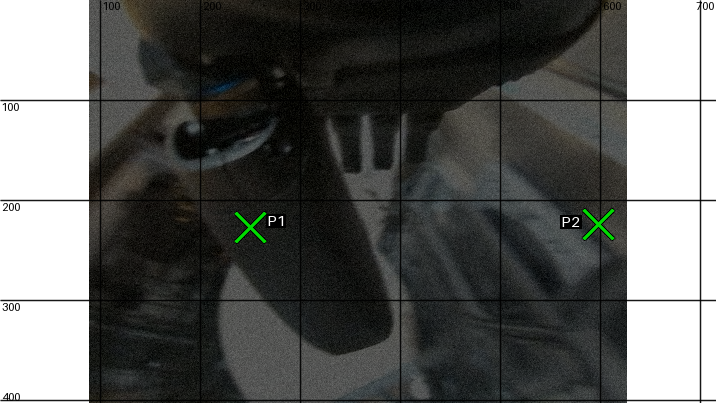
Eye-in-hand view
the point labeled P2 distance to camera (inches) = 6.8
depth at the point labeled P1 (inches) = 2.4
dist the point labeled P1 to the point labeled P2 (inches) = 8.6
